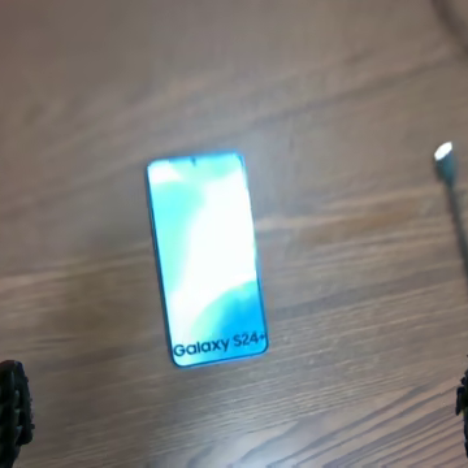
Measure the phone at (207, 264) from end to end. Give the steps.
Real size ≈ 15.9 cm
Endpoints: (193, 156), (221, 361)
Size in pixels = √((221 − 193)² + (361 − 156)²) = 207 px
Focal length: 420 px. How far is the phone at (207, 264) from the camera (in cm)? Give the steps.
Depth = focal length × real size ÷ size in pixels = 420 × 15.9 ÷ 207 = 32.3 cm
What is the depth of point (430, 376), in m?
0.353
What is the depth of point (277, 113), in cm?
34.6
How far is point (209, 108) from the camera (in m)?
0.339
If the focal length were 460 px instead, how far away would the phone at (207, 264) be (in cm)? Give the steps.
Depth = focal length × real size ÷ size in pixels = 460 × 15.9 ÷ 207 = 35.3 cm
